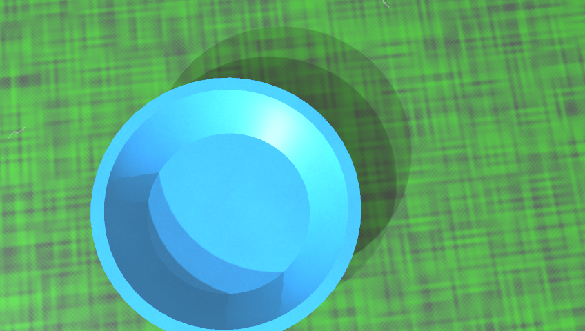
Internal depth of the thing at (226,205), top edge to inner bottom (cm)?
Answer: 1.3
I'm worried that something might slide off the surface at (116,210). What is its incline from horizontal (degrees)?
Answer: 47
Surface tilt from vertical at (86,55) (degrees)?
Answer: 90
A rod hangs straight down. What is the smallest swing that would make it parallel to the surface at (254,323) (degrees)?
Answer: 42
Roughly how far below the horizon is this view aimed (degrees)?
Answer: 77
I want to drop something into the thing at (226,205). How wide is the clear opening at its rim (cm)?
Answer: 8.5
